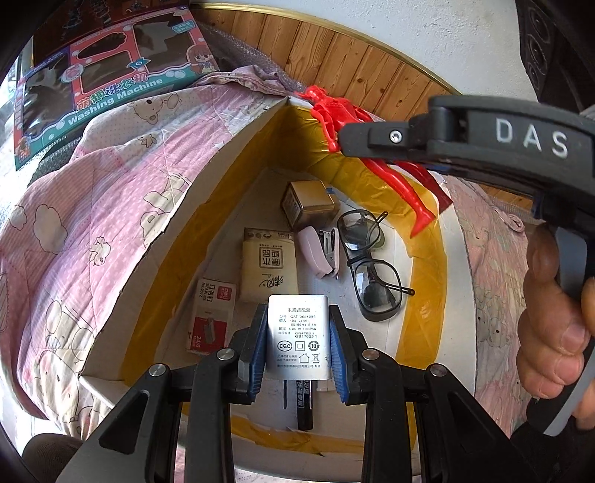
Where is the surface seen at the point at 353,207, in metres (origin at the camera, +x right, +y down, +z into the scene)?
(0.083, -0.065, 0.326)

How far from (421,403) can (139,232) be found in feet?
0.925

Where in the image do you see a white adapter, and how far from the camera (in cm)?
(298,336), 10.0 cm

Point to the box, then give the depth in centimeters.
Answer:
[174, 219], 11.5 centimeters

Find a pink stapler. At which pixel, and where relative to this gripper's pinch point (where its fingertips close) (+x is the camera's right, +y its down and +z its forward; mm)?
(319, 253), offset (24, -33, 116)

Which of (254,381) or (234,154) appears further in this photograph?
(234,154)

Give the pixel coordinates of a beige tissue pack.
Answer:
[267,263]

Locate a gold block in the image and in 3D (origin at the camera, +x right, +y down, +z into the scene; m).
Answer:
[310, 204], at (0.015, -0.051, 0.245)

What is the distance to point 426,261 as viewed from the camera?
0.236 metres

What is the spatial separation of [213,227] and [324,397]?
0.194 m

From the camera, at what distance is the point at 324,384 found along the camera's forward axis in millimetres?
197

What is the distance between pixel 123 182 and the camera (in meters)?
0.239

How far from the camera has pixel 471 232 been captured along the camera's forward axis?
1.451ft

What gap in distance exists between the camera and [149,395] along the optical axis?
0.050 metres

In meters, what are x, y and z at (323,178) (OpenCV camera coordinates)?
(0.037, -0.102, 0.304)

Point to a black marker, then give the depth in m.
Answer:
[304,405], 0.175 m

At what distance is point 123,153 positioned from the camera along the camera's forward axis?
0.244 metres

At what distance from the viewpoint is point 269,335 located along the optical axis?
101 mm

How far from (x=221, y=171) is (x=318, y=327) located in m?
0.131

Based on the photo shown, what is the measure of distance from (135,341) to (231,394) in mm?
89

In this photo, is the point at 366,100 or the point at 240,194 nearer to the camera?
the point at 240,194

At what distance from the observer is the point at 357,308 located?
0.827 feet

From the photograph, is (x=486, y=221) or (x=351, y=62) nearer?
(x=351, y=62)
